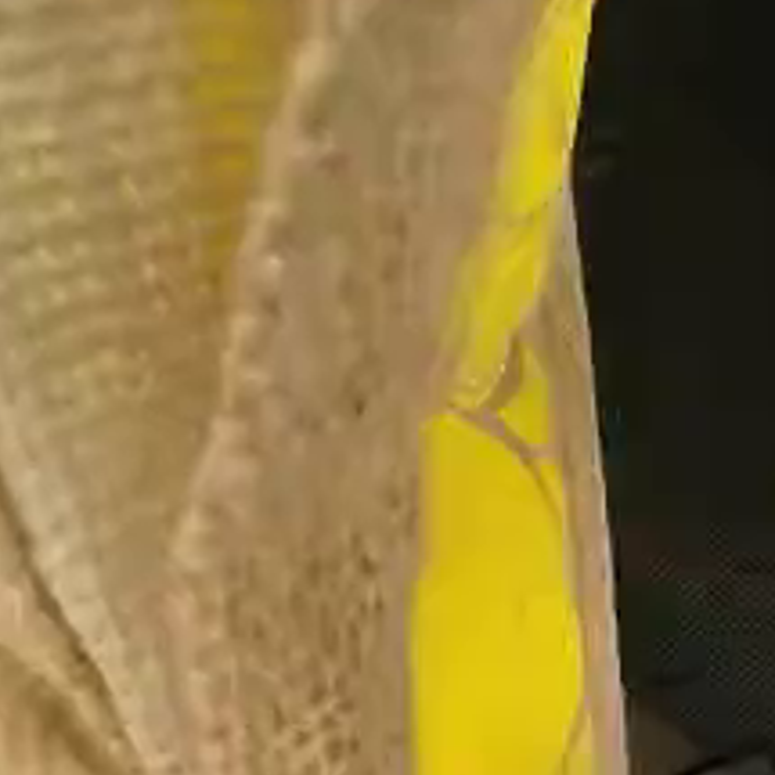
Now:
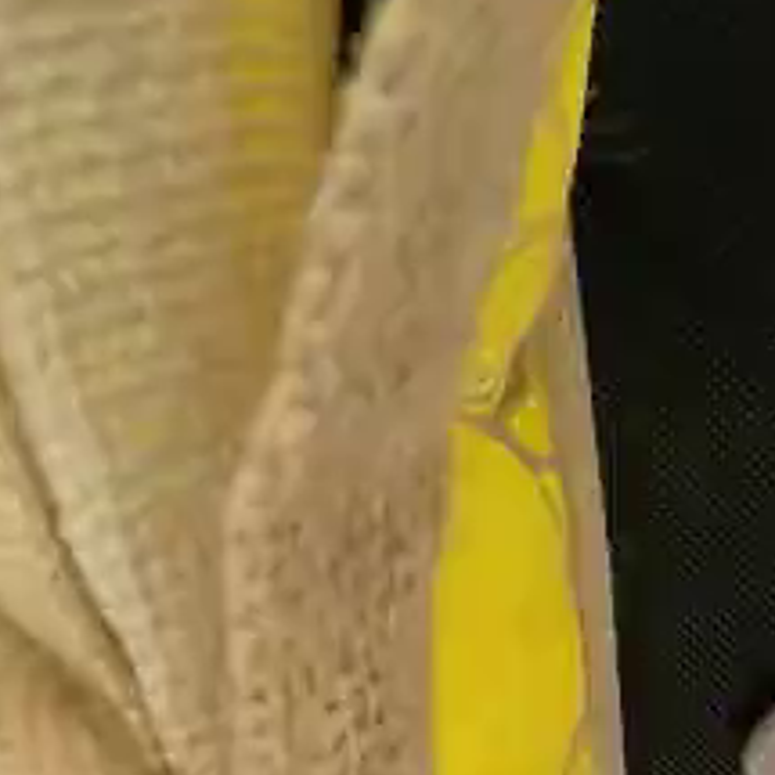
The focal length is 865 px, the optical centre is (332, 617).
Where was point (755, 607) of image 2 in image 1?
out of view
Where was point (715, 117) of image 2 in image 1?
out of view
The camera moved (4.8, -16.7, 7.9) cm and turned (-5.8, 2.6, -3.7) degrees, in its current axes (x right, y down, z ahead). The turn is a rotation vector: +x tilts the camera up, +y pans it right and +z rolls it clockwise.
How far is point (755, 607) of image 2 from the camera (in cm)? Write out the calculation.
In image 1: out of view, so can't triangulate
Depth ≈ 37.5 cm
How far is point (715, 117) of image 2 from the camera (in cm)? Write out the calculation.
In image 1: out of view, so can't triangulate
Depth ≈ 30.8 cm
